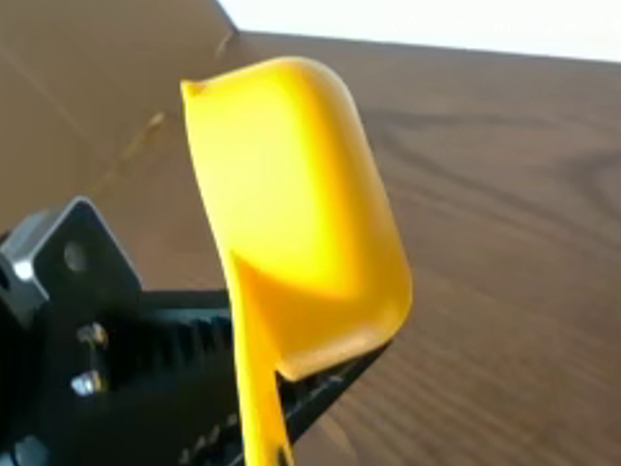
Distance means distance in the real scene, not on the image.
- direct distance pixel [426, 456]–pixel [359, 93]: 386 mm.
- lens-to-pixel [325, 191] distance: 155 mm.
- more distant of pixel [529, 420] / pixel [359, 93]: Pixel [359, 93].
